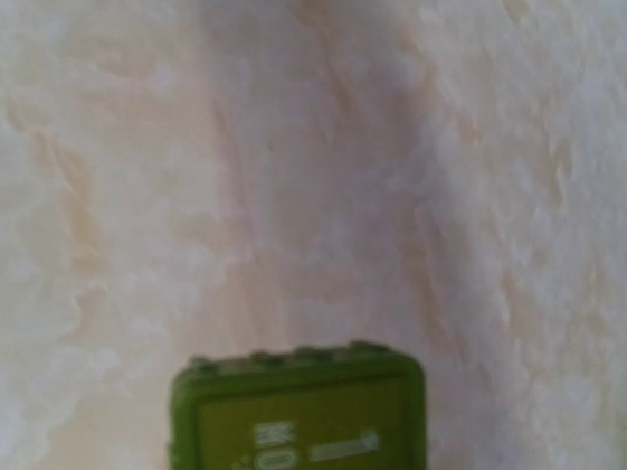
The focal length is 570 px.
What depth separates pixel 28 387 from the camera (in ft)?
0.571

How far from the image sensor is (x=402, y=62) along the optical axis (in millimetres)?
288

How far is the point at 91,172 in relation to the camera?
20.4 centimetres

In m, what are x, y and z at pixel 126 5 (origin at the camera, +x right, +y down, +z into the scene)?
(-0.081, -0.100, 0.231)

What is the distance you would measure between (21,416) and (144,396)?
0.042 meters

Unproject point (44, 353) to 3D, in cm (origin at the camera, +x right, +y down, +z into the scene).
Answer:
(-9.1, 4.0, 17.9)

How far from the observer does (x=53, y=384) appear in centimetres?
17.8

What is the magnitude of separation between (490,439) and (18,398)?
194 mm

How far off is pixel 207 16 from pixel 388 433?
0.216 meters

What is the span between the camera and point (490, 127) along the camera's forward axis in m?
0.300

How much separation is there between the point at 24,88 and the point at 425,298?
0.188 metres

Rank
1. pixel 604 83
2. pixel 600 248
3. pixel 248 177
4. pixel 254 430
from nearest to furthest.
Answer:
pixel 254 430, pixel 248 177, pixel 600 248, pixel 604 83

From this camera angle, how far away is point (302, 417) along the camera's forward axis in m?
0.081

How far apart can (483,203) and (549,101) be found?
101 millimetres

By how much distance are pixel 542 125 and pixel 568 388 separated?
0.150 m

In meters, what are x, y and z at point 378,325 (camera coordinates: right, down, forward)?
(0.027, 0.037, 0.236)

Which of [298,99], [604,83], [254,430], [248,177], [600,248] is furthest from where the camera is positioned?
[604,83]

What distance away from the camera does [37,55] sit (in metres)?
0.208

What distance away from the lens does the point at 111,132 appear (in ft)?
0.696

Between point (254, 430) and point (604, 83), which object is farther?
point (604, 83)

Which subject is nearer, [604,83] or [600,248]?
[600,248]

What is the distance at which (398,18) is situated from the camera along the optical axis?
29.7 centimetres

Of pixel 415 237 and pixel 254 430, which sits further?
pixel 415 237
